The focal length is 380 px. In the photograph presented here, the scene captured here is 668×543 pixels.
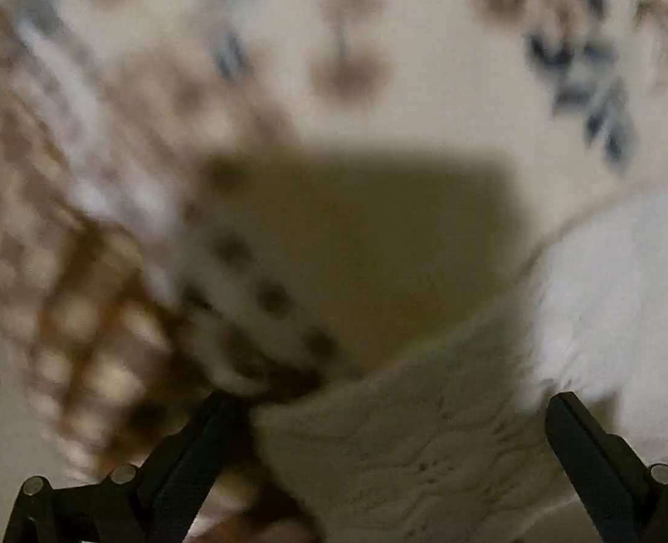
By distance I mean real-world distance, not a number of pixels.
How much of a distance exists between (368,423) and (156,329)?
0.071 metres

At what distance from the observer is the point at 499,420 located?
4.24 inches

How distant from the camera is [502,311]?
4.35 inches

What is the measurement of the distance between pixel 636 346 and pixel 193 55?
7.72 inches

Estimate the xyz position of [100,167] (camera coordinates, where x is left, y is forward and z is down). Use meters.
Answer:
(0.080, 0.105, -0.034)

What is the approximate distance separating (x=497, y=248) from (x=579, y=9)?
0.435ft

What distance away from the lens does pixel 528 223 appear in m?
0.112

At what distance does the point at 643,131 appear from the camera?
4.57 inches

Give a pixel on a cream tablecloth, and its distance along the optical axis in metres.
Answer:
(388, 103), 0.111 metres

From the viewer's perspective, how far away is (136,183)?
106mm

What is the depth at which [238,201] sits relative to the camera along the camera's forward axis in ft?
0.352

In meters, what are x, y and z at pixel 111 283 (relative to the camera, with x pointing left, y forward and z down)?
(0.072, 0.105, 0.003)

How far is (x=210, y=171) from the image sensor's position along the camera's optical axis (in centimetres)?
10.7

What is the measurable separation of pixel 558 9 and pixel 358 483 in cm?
20.8

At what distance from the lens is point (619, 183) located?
0.375ft

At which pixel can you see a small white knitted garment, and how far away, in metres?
(424, 457), 0.106 metres
